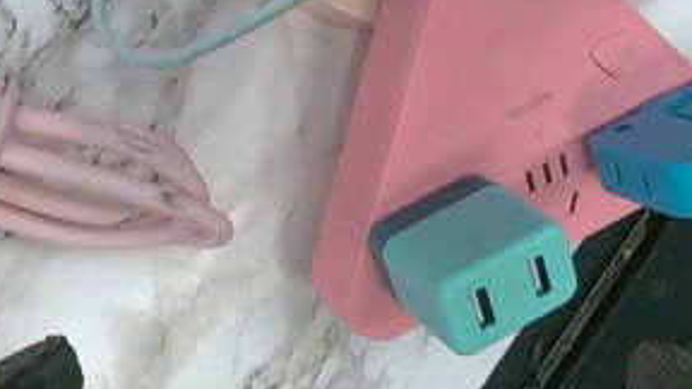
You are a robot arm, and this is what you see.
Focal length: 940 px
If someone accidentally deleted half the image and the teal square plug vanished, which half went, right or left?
Right
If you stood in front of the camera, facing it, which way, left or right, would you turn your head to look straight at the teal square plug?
Left
